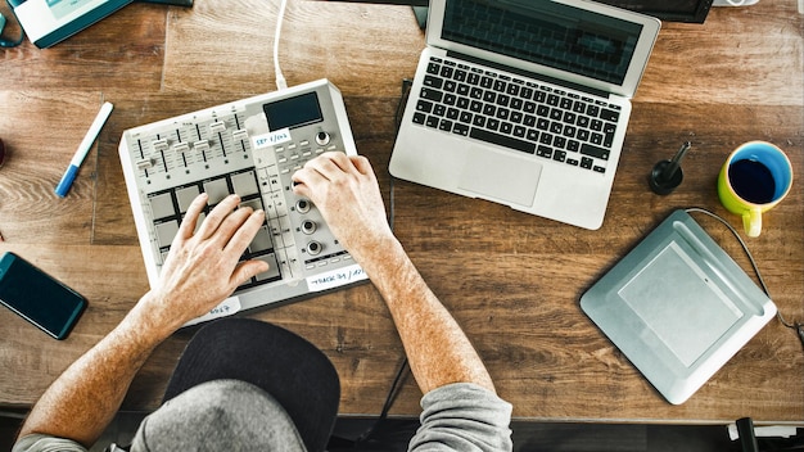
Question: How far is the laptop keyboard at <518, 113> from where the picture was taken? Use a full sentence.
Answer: From where the picture was taken, the laptop keyboard at <518, 113> is about 1241mm away.

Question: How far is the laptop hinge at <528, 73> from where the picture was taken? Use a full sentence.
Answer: From where the picture was taken, the laptop hinge at <528, 73> is about 1251mm away.

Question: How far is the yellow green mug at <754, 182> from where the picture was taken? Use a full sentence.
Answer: From where the picture was taken, the yellow green mug at <754, 182> is about 1232mm away.

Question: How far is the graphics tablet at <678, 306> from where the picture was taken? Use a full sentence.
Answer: From where the picture was taken, the graphics tablet at <678, 306> is about 1208mm away.

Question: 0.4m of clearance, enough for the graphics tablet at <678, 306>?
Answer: Yep.

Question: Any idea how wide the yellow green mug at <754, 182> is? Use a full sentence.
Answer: The real width of the yellow green mug at <754, 182> is roughly 94mm.

